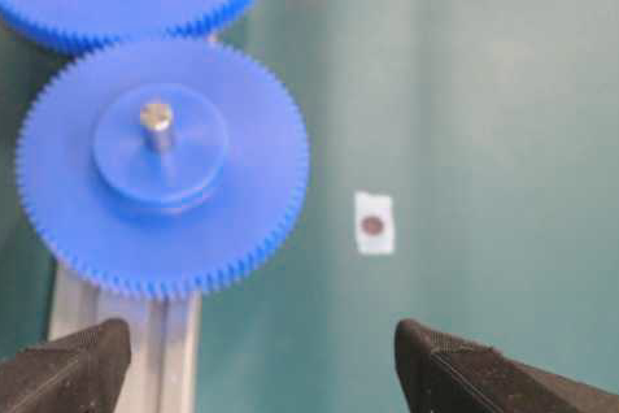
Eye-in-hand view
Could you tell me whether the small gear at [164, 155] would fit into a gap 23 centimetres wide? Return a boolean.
True
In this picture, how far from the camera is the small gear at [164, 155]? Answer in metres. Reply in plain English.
Relative to the camera, the small gear at [164, 155] sits at a depth of 0.334 metres.
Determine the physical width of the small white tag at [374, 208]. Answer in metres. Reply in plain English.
The estimated width of the small white tag at [374, 208] is 0.018 metres.
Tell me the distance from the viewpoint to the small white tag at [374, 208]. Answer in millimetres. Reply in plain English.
Measured from the camera, the small white tag at [374, 208] is 398 millimetres away.
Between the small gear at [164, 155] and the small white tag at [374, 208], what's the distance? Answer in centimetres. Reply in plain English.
A string stretched from the small gear at [164, 155] to the small white tag at [374, 208] would measure 11.2 centimetres.
